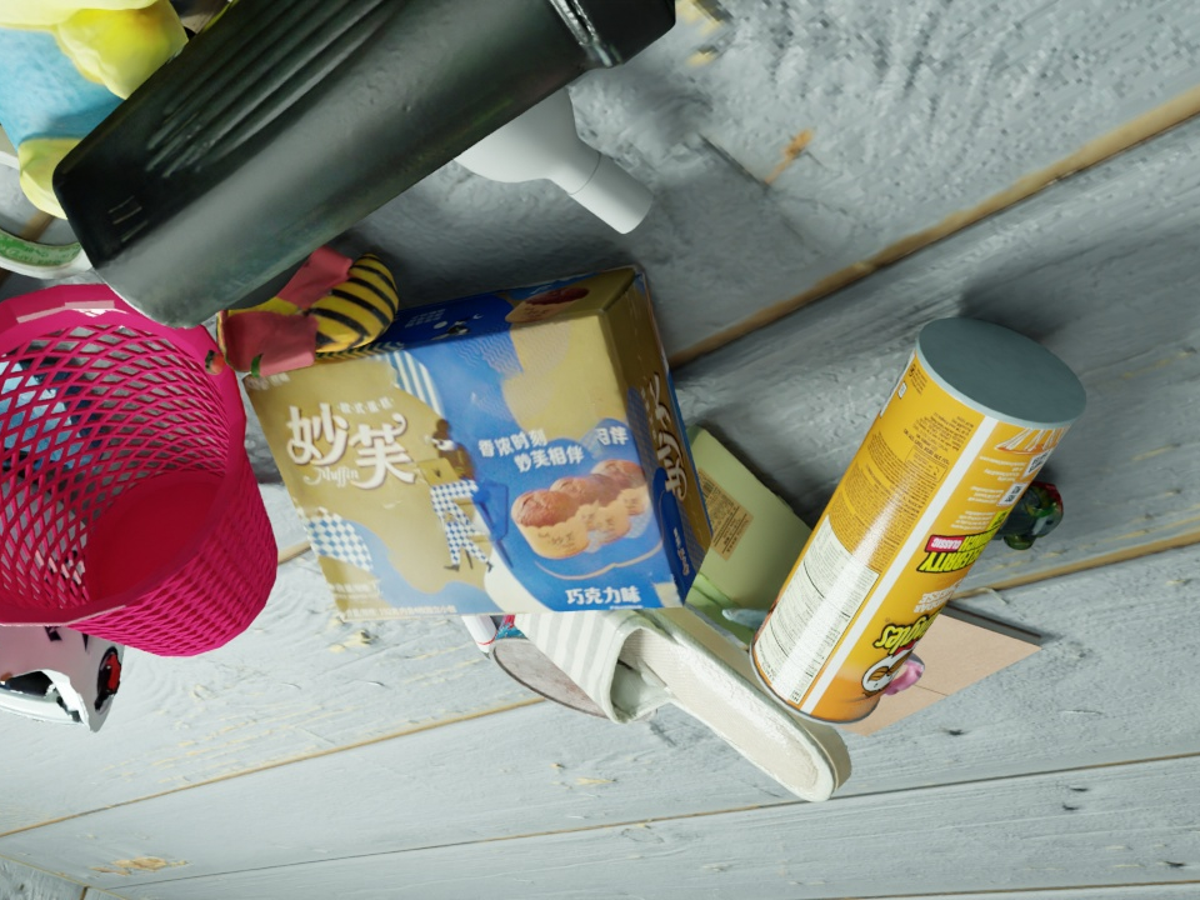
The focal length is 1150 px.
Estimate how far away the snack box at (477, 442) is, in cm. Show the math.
Edge pixels: (287, 493), (682, 416)
True size across the view ≈ 20.7 cm
Apparent size = √((682 − 287)² + (493 − 416)²) = 402 px
Distance from the camera = focal length × true size ÷ apparent size = 1150 × 20.7 ÷ 402 = 59.2 cm
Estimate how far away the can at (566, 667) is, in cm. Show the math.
Edge pixels: (493, 635), (658, 630)
True size across the view ≈ 12.1 cm
Apparent size = √((658 − 493)² + (635 − 630)²) = 165 px
Distance from the camera = focal length × true size ÷ apparent size = 1150 × 12.1 ÷ 165 = 84.3 cm
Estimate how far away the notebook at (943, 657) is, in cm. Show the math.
Edge pixels: (839, 728), (1029, 630)
True size across the view ≈ 15.5 cm
Apparent size = √((1029 − 839)² + (728 − 630)²) = 214 px
Distance from the camera = focal length × true size ÷ apparent size = 1150 × 15.5 ÷ 214 = 83.3 cm
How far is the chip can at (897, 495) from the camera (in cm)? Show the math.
Edge pixels: (1020, 333), (812, 719)
True size across the view ≈ 21.8 cm
Apparent size = √((1020 − 812)² + (719 − 333)²) = 438 px
Distance from the camera = focal length × true size ÷ apparent size = 1150 × 21.8 ÷ 438 = 57.2 cm
